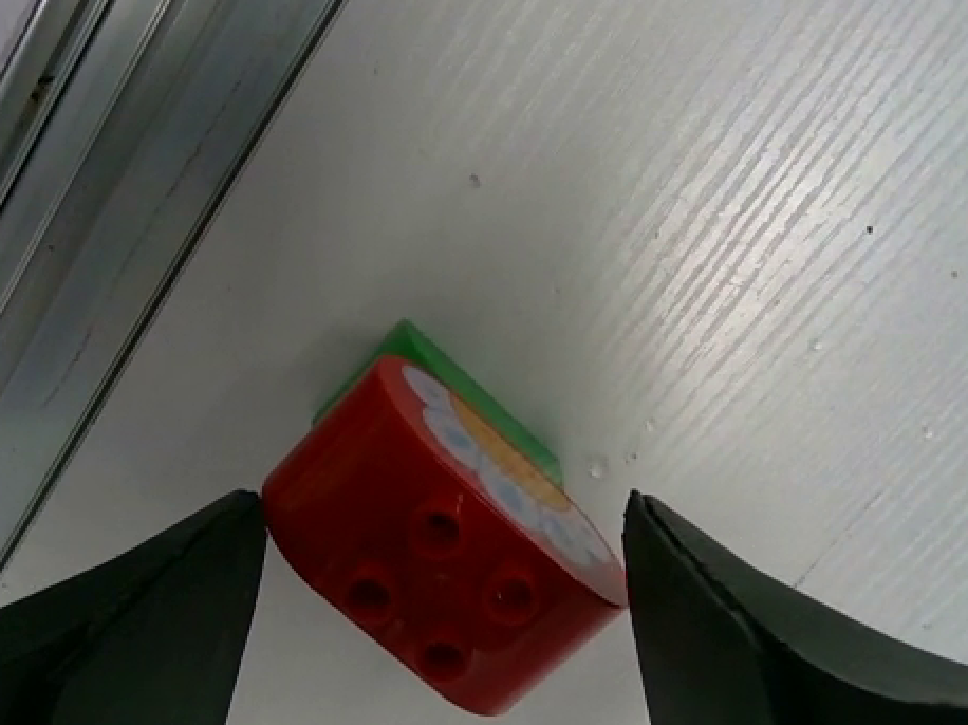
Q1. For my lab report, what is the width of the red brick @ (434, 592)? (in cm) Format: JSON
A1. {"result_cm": 6.0}

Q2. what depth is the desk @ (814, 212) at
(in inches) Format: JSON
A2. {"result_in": 6.7}

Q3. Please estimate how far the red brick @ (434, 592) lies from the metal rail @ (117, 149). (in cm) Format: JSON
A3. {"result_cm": 11.8}

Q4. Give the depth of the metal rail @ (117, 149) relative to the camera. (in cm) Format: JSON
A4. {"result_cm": 17.5}

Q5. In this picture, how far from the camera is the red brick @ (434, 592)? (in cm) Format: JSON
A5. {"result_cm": 13.4}

